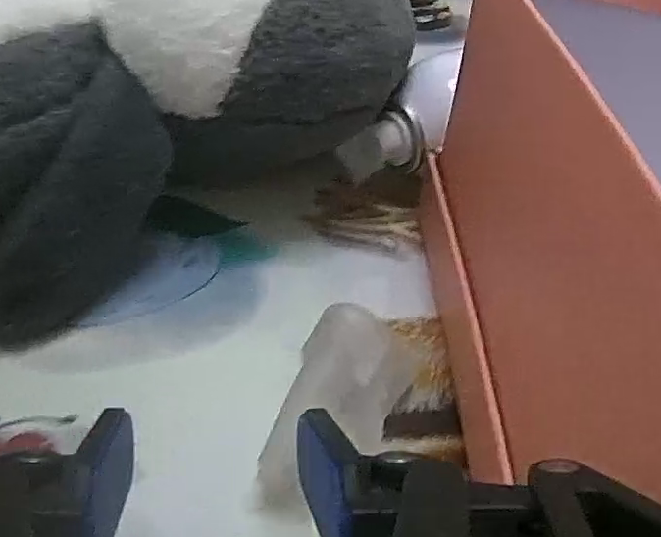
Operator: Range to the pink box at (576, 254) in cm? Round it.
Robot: 16
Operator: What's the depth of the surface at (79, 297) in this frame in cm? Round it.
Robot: 24
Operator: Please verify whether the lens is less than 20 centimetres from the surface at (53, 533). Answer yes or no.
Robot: yes
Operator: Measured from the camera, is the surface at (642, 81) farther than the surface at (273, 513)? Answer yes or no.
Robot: yes
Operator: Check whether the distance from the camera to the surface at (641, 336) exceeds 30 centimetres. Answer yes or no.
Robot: no
